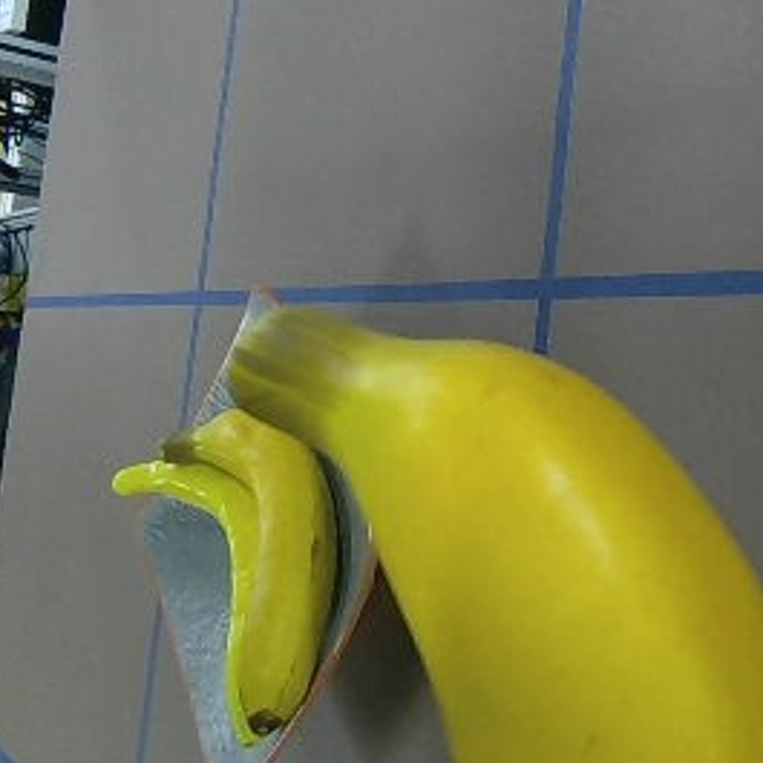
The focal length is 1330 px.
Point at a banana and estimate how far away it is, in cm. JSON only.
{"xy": [583, 603], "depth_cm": 14.0}
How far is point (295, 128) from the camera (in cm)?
86.5
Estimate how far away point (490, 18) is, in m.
0.701
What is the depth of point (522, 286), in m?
0.650
